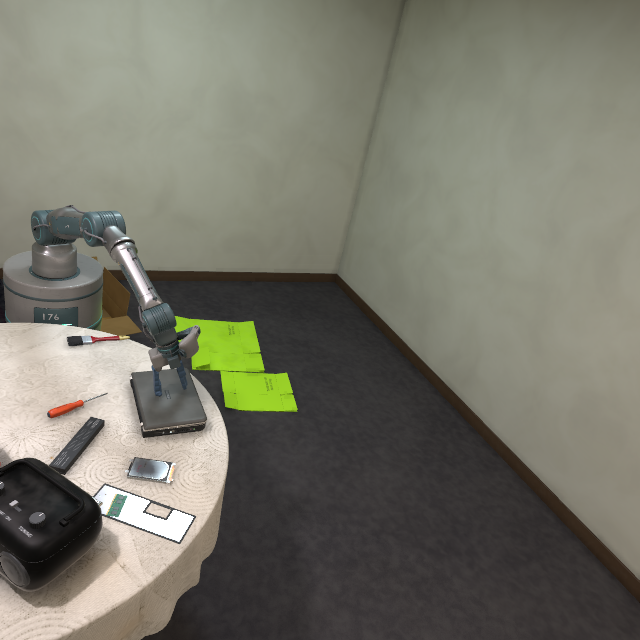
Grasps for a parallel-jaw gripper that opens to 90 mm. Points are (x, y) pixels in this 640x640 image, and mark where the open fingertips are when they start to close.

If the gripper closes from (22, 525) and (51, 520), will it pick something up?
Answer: Yes

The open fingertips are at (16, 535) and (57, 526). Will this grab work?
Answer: No

